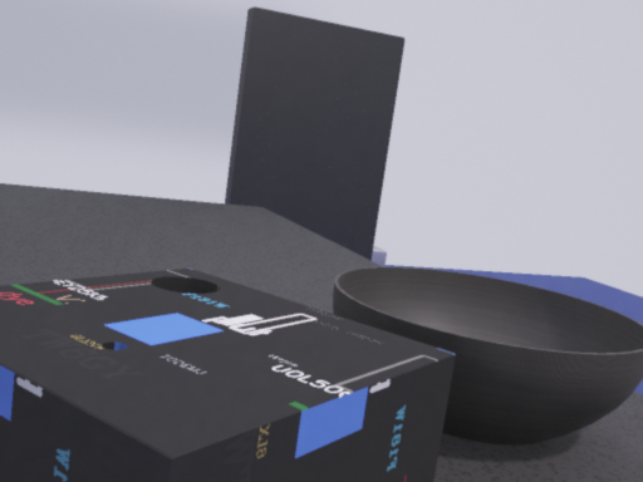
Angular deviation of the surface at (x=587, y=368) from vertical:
3°
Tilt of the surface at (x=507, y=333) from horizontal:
58°
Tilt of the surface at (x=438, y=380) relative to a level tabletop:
90°
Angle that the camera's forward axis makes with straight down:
81°
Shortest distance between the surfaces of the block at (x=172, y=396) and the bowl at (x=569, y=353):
36 mm
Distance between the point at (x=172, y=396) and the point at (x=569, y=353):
203 mm
